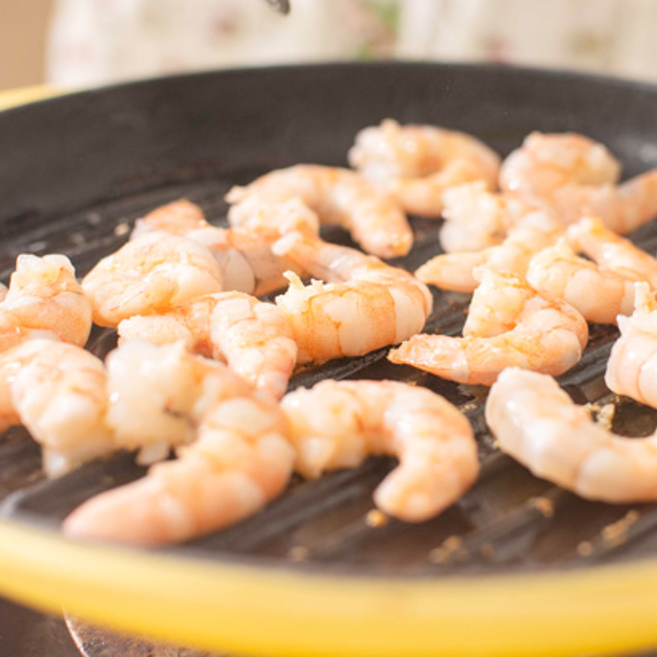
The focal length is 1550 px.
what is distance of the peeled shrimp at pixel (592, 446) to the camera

Approximately 32.8cm.

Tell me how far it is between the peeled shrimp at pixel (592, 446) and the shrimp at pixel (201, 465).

Looks like 8.2cm.

